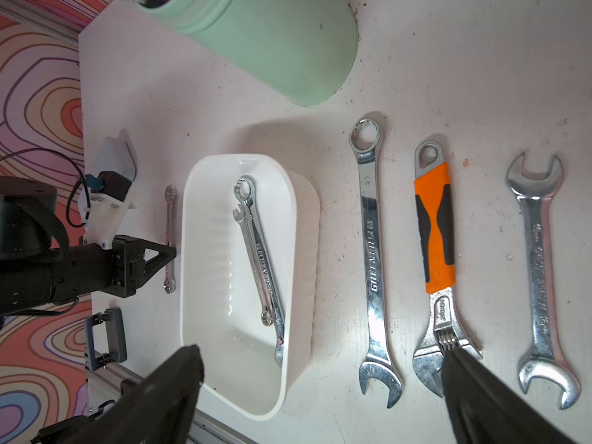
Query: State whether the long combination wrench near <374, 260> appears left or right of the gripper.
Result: right
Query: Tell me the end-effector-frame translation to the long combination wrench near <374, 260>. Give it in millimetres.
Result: right by 43 mm; down by 56 mm; forward by 142 mm
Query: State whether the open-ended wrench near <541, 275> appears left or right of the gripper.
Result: right
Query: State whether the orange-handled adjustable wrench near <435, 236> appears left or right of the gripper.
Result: right
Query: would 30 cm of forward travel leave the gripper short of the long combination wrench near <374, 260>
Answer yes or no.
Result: no
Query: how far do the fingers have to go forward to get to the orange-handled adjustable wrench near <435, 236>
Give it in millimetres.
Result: 123 mm
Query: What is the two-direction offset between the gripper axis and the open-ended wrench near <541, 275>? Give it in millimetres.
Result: right by 159 mm; down by 31 mm
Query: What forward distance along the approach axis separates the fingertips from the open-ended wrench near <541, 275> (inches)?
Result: 3.5 in
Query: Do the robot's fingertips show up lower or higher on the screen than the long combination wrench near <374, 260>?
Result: lower
